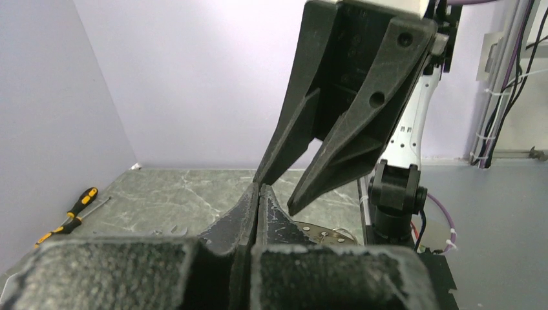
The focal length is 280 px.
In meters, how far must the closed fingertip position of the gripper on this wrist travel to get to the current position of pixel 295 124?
0.05

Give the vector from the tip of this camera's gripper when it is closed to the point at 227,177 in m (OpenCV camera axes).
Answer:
(-0.121, 0.040, 0.631)

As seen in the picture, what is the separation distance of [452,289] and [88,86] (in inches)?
36.62

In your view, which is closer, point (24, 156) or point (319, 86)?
point (319, 86)

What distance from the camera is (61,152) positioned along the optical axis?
67.8cm

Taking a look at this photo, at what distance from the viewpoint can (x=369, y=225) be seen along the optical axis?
0.55 metres

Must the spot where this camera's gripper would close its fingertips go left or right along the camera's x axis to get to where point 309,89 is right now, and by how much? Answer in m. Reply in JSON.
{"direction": "right", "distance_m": 0.028}

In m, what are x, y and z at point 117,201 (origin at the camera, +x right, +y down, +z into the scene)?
(-0.412, 0.118, 0.733)

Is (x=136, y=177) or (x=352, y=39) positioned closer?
(x=352, y=39)

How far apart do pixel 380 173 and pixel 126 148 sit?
2.556ft

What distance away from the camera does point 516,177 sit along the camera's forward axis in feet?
2.10

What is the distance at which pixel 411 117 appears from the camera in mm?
456

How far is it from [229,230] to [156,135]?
2.841 feet

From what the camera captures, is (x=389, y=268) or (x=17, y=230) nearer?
(x=389, y=268)

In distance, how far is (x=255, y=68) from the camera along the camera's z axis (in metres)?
0.71

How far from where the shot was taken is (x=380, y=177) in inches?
17.62

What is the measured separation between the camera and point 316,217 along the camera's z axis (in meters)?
0.60

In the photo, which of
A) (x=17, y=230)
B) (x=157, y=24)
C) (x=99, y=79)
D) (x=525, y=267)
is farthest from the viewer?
(x=99, y=79)

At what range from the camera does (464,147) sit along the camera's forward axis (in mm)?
717

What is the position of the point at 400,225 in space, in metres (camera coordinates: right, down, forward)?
(0.221, 0.119, 0.484)

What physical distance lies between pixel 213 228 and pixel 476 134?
78.2 centimetres

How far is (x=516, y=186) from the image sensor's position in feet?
2.00

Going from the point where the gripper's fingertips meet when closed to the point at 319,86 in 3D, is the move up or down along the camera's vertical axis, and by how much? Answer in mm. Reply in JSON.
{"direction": "up", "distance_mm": 62}

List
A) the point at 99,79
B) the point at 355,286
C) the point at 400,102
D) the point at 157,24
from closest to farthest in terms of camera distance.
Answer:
1. the point at 355,286
2. the point at 400,102
3. the point at 157,24
4. the point at 99,79

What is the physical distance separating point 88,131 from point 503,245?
967 millimetres

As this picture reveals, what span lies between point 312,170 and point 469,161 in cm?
73.0

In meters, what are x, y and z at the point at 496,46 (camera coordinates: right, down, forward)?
(0.474, -0.234, 0.586)
